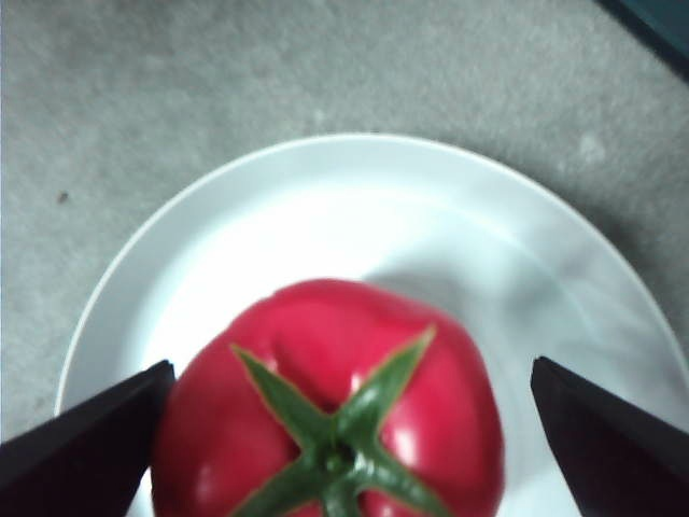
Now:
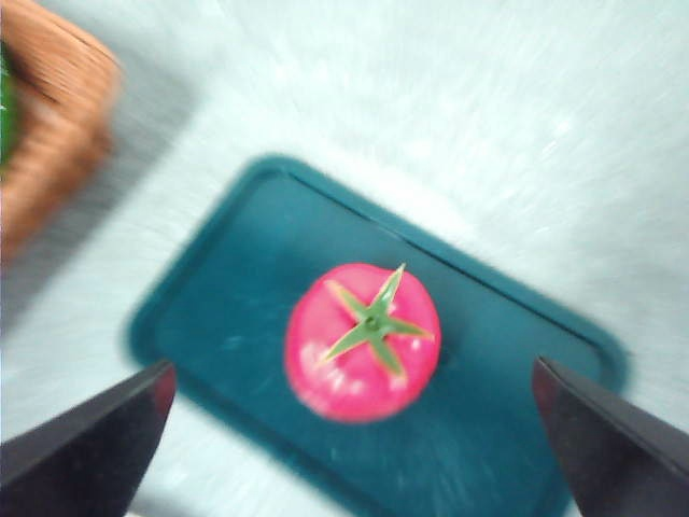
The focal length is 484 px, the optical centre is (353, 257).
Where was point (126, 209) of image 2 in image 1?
out of view
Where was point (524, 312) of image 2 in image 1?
out of view
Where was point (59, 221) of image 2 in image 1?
out of view
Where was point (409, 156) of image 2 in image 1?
out of view
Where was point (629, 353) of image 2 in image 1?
out of view
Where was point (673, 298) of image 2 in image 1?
out of view
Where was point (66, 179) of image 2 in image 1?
out of view
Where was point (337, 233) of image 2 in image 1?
out of view
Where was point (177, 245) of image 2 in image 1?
out of view
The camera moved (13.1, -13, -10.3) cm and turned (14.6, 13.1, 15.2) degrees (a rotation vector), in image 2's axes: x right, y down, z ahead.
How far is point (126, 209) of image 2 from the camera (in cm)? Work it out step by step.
Match in image 1: out of view, so can't triangulate
Depth ≈ 32.4 cm
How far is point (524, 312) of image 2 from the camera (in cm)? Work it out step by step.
Match in image 1: out of view, so can't triangulate
Depth ≈ 28.9 cm
